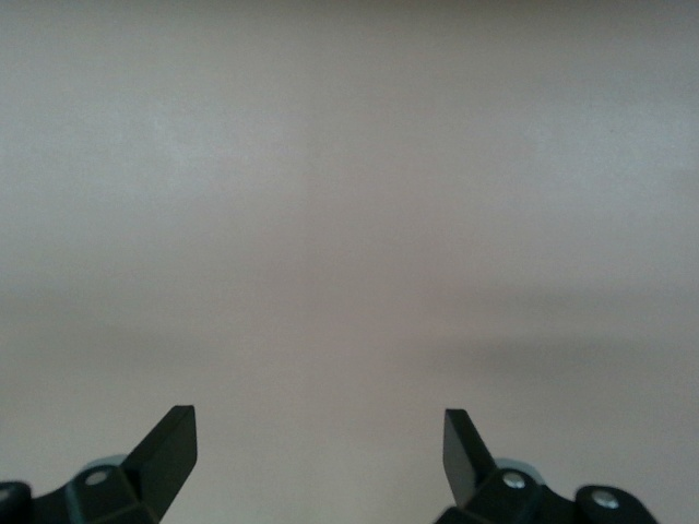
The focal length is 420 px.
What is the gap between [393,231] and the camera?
551 mm

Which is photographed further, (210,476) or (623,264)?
(210,476)

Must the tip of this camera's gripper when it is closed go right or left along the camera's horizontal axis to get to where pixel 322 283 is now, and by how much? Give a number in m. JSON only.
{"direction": "left", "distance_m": 0.028}

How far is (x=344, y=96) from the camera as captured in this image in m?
0.530

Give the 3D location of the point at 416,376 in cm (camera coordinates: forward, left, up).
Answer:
(57.8, -8.8, -15.4)

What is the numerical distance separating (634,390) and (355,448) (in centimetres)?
39.0

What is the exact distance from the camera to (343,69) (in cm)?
52.5

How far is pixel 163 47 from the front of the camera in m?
0.528

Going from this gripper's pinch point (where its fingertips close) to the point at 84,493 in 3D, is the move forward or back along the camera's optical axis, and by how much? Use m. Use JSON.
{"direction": "back", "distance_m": 0.065}

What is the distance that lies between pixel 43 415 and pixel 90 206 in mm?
316

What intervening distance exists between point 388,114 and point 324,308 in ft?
0.867

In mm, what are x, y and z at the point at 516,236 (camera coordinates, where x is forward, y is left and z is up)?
(546, -212, 35)

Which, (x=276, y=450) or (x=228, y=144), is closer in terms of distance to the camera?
(x=228, y=144)

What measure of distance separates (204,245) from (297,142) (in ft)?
0.600

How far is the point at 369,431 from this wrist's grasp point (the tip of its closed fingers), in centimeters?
46.4

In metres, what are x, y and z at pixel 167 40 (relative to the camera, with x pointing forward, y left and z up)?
(0.526, 0.232, 0.280)

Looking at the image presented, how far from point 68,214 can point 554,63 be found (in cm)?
65.7

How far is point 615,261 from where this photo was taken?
54.6cm

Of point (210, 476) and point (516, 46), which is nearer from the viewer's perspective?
point (516, 46)

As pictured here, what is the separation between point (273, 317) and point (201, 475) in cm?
26.6

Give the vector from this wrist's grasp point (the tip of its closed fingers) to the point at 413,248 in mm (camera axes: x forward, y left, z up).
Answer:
(389, -90, 80)

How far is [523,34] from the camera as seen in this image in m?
0.511

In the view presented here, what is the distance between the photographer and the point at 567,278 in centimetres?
55.2

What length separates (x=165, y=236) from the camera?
0.563 m

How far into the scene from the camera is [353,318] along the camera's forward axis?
1.865ft
